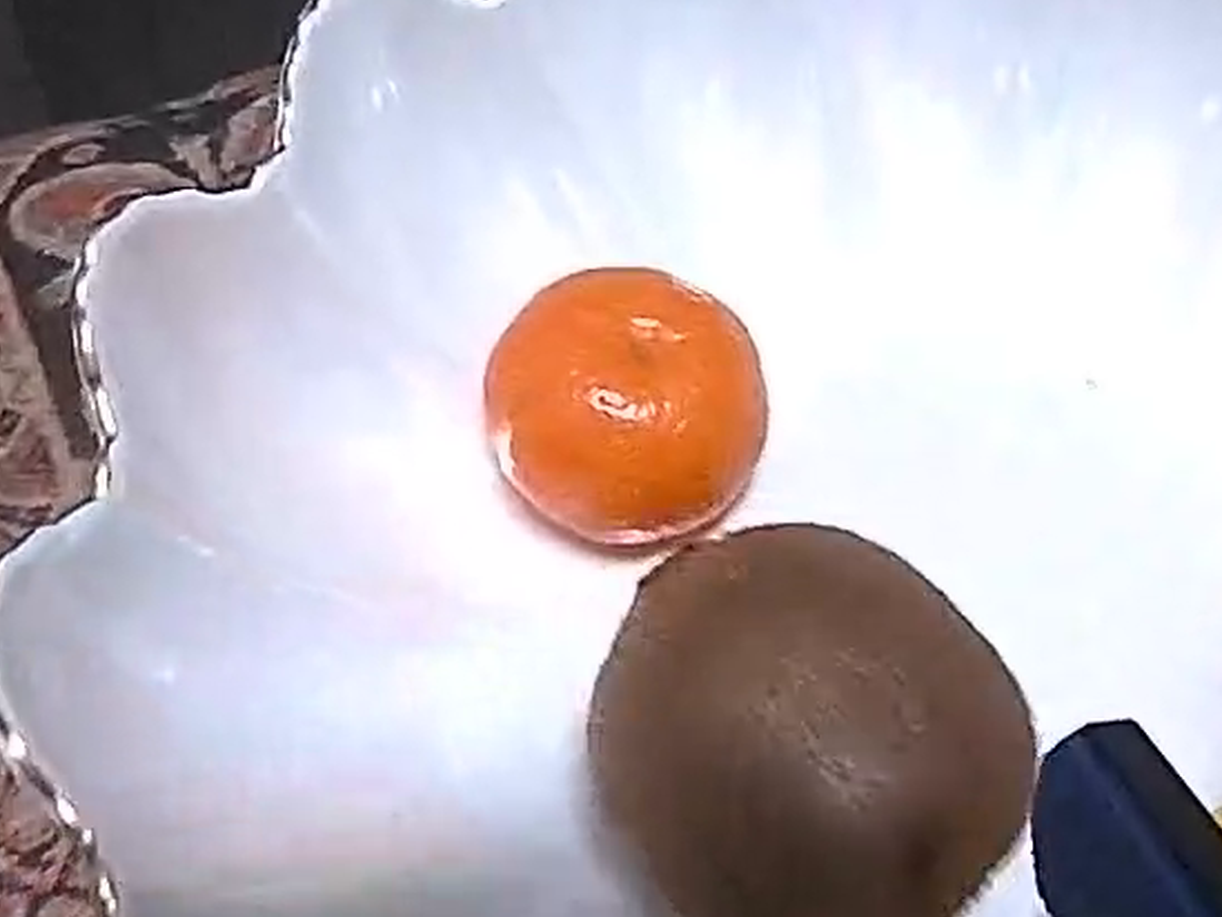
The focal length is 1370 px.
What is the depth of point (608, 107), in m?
0.251
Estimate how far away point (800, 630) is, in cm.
16.6
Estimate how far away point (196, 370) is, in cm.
20.3
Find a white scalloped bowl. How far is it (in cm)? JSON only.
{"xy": [1136, 286], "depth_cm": 24.8}
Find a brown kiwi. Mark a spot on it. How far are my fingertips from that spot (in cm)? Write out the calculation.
Where the fingertips would meet: pixel (482, 702), depth ~ 13.1 cm
Brown kiwi: pixel (813, 757), depth ~ 15.9 cm
Ahead = object depth - fingertip depth = 15.9 - 13.1 = 2.8 cm
Right of the fingertips ~ 4.0 cm
Down from the fingertips ~ 1.6 cm
Straight-line distance = sqrt(ahead**2 + right**2 + down**2) = sqrt(2.8**2 + 4.0**2 + 1.6**2) = 5.1 cm
